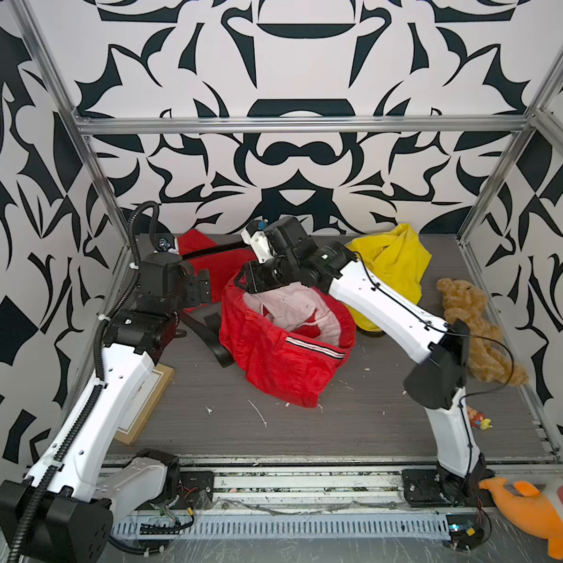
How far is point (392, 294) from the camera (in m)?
0.551
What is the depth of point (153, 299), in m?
0.547
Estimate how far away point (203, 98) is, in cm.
89.5
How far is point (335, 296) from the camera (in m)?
0.582
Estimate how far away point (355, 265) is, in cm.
57.7
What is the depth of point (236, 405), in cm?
87.4
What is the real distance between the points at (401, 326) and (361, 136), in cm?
66.0
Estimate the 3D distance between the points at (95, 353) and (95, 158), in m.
0.753
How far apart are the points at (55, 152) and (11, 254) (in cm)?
29.5
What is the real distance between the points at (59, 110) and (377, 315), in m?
0.917
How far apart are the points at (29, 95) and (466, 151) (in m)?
1.125
